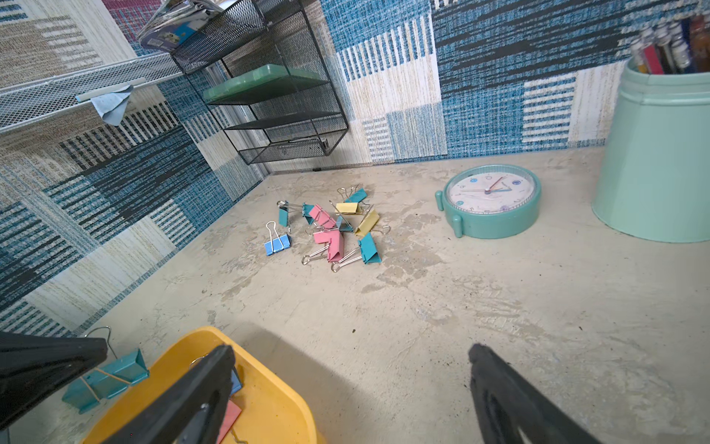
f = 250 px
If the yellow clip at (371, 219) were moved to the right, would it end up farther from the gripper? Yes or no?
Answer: yes
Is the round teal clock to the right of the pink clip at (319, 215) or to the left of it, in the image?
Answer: right
